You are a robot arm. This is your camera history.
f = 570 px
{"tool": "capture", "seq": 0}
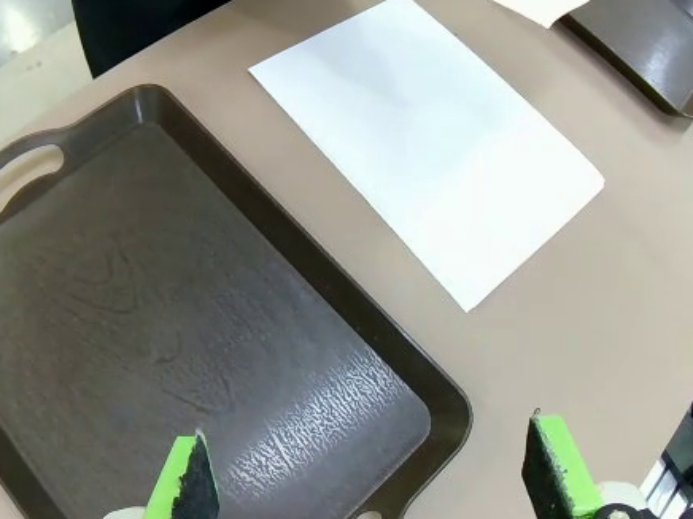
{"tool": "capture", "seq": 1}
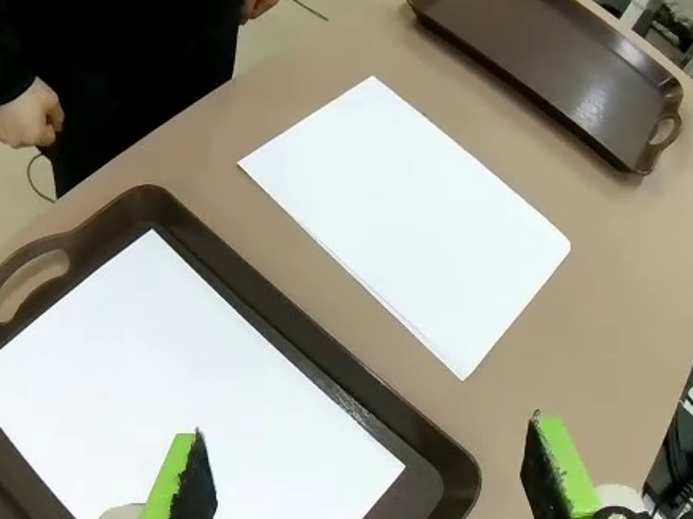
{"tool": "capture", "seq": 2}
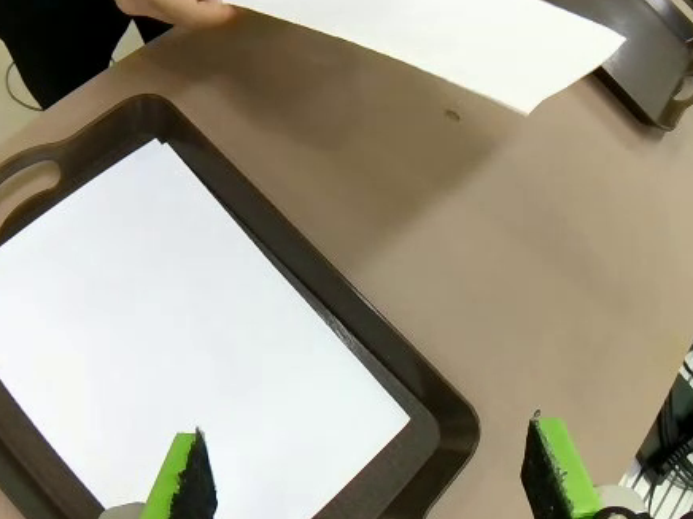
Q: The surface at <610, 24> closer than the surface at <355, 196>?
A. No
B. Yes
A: A.
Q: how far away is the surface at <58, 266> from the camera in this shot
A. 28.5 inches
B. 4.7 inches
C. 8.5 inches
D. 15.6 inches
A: D.
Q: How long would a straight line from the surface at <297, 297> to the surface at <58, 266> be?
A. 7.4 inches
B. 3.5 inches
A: A.
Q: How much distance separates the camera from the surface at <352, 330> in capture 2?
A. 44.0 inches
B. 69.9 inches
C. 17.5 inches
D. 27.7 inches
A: C.
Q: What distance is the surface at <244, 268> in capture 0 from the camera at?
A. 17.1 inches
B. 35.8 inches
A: A.
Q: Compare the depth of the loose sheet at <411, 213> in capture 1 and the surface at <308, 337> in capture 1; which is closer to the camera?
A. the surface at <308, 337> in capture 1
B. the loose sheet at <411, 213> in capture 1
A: A.
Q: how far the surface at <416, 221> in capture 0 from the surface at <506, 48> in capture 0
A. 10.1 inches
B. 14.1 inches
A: A.
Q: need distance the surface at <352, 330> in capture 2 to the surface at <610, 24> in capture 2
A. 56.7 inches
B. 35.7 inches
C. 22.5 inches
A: C.
